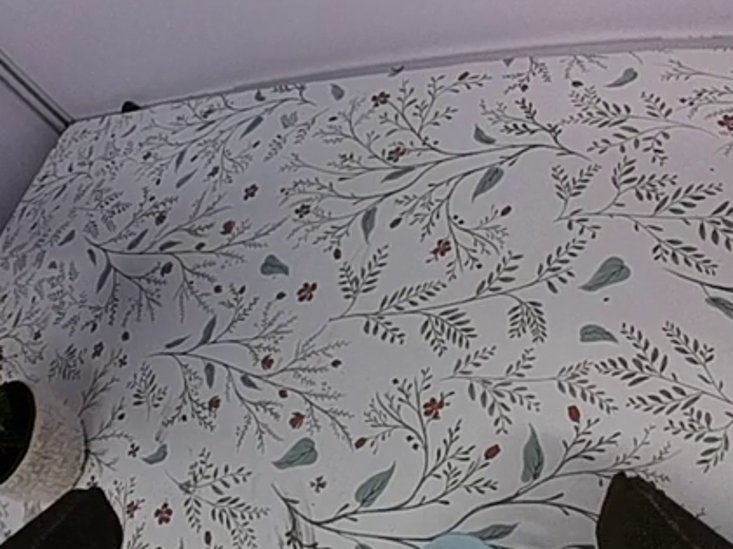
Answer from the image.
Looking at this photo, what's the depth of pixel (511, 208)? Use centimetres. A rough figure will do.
around 40 cm
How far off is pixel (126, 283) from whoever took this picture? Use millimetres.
around 558 mm
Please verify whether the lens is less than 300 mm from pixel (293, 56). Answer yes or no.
no
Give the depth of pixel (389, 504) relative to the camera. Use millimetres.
around 333 mm
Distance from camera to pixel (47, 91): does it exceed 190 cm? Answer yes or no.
no
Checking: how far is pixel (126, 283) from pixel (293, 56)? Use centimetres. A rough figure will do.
around 29 cm
